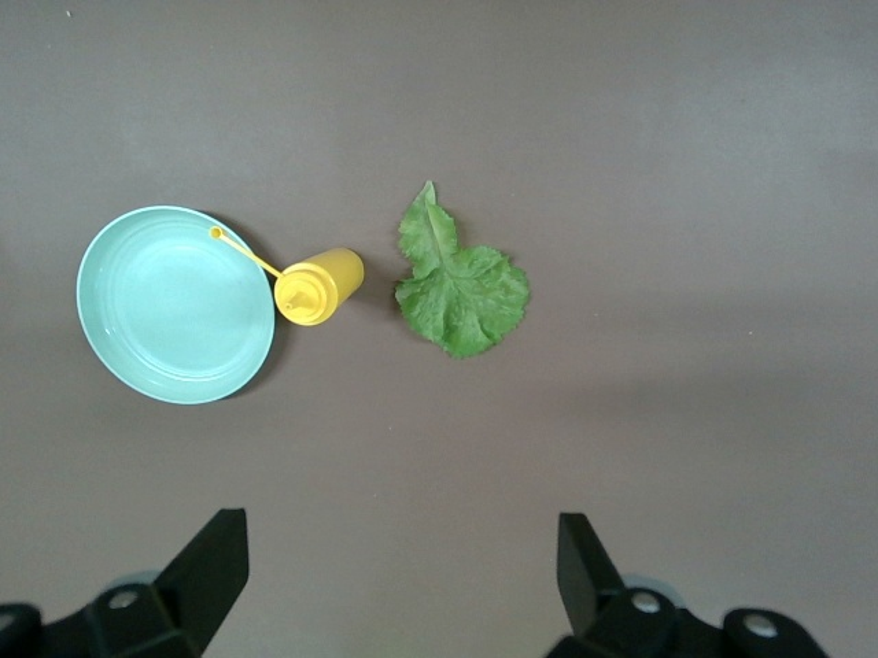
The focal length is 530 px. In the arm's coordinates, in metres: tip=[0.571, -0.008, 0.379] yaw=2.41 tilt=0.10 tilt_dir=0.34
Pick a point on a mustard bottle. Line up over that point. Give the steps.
Mustard bottle: pixel (317, 285)
Going straight down, the gripper lands at: (444, 317)
Gap right in the image ≈ -0.087 m
Gap up in the image ≈ 0.046 m
Image right, in the arm's axes = (cos(yaw), sin(yaw)) = (cos(2.41), sin(2.41)) = (-0.744, 0.668)
Image up, in the arm's axes = (-sin(yaw), cos(yaw)) = (-0.668, -0.744)
Move = gap right * image right + gap up * image up = -0.087 * (-0.744, 0.668) + 0.046 * (-0.668, -0.744) = (0.034, -0.092) m
Target = tip + move = (0.571, -0.008) + (0.034, -0.092) = (0.605, -0.100) m
Distance to move = sqrt(0.034^2 + (-0.092)^2) = 0.098 m
Lined up before moving (within 0.02 m)? 0.098 >= 0.02, so no
